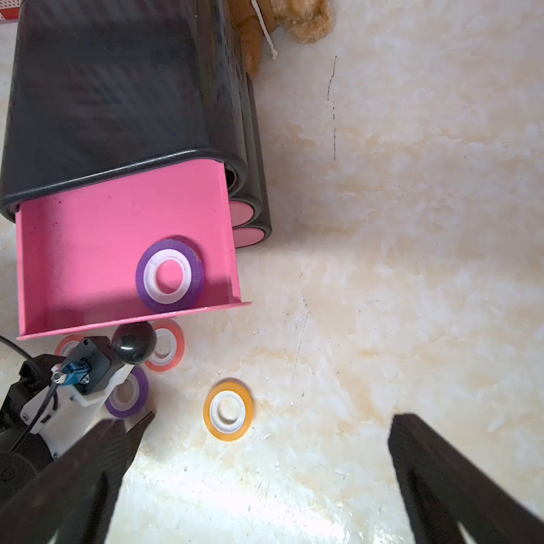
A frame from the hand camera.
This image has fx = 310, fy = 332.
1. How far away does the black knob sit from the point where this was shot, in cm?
21.8
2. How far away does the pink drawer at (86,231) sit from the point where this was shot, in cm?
26.0
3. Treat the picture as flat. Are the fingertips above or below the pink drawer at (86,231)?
below
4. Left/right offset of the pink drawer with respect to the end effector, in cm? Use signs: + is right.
-14.5
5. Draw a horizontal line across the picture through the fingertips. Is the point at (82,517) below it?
yes
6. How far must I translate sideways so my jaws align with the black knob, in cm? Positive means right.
-8.7
